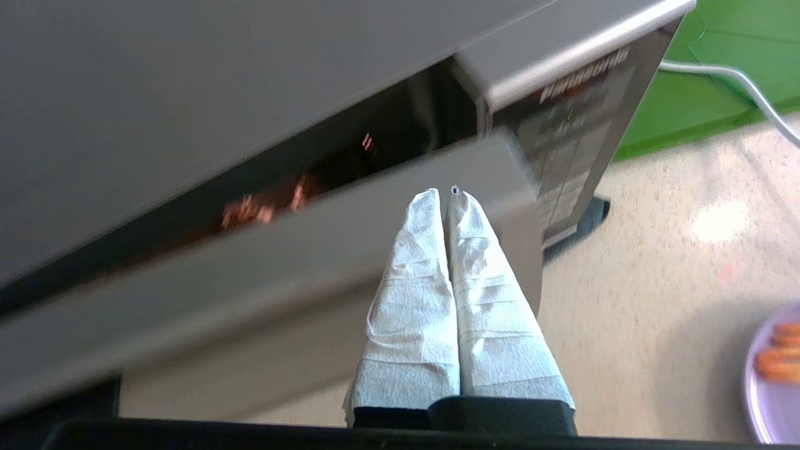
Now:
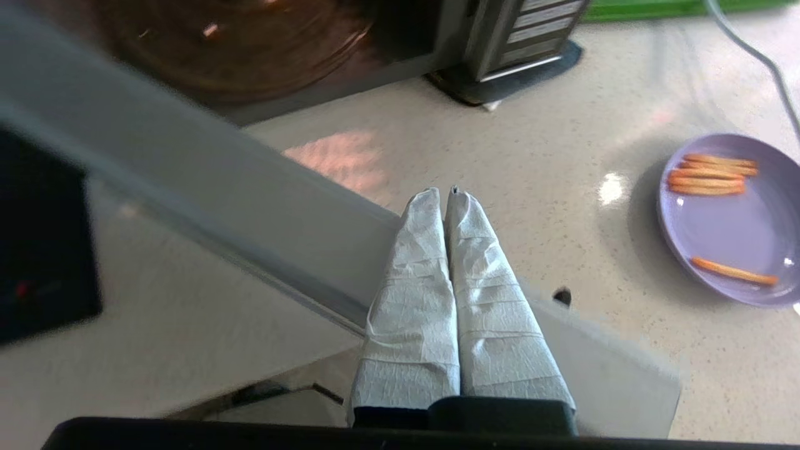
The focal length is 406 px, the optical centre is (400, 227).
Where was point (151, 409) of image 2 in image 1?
out of view
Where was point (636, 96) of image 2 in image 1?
[690, 245]
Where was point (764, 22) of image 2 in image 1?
out of view
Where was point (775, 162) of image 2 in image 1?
out of view
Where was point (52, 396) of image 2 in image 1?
out of view
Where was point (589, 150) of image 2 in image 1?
[638, 330]
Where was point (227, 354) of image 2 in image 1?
out of view
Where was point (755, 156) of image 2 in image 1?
out of view
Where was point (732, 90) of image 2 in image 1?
out of view
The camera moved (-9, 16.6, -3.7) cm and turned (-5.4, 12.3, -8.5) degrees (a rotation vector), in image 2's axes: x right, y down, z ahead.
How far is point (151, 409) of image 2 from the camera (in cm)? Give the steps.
Same point in image 1: out of view, so can't triangulate
Estimated depth ≈ 35.0 cm
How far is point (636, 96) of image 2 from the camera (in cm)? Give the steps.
Same point in image 1: (690, 245)
Lens distortion: small
Without the rotation = (690, 245) rotated by (5.4, -12.3, 8.5) degrees = (571, 239)
Parallax in y = 239 - 96 = 143 px
Pixels from centre = 239 - 227 = 12 px
Depth = (focal length * move down - pixels from centre * move ahead) / parallax = (406 * 16.6 - 12 * (-3.7)) / 143 = (6739.6 - (-44.4)) / 143 = 6784 / 143 = 47.4 cm
